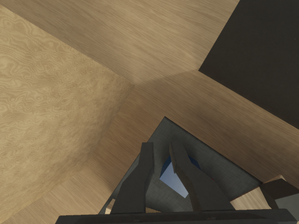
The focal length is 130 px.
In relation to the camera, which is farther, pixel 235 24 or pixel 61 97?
pixel 61 97

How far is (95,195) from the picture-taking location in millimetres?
1028

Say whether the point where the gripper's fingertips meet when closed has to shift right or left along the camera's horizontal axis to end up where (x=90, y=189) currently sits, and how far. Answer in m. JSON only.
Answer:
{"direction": "left", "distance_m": 0.485}

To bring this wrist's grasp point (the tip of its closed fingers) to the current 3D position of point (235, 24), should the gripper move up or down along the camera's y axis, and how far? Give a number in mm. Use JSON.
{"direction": "up", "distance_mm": 282}

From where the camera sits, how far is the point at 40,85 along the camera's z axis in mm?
353

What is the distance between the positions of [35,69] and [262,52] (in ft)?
2.116

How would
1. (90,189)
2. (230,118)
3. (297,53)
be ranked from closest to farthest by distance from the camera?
(297,53) < (230,118) < (90,189)

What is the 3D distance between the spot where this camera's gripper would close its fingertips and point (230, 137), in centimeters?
87.9

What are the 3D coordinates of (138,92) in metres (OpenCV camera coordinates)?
(-0.080, -0.145, 0.938)

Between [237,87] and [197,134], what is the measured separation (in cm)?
36.4

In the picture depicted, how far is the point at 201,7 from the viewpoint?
841mm

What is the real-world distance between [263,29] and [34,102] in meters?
0.650

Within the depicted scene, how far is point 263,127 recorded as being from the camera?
78.6cm

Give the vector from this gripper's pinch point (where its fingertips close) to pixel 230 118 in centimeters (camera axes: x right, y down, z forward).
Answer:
(50.8, 1.2, 70.3)

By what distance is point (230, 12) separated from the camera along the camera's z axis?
31.81 inches

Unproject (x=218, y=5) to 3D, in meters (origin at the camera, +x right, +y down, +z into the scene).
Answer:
(0.444, -0.683, 0.820)

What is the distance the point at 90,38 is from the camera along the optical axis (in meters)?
1.005

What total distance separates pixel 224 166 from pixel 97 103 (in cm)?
59.7

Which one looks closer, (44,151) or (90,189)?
(44,151)

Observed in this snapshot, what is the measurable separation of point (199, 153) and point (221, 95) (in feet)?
2.358

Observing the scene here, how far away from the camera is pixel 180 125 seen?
884 mm

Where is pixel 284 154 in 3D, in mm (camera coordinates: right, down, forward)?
(808, 253, 768)

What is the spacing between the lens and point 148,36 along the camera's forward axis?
915 mm

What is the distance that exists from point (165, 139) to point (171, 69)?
735 millimetres

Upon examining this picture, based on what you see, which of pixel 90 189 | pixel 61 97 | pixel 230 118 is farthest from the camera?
pixel 90 189

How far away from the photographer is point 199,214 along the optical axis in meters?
0.062

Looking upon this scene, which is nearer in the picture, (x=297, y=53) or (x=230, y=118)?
(x=297, y=53)
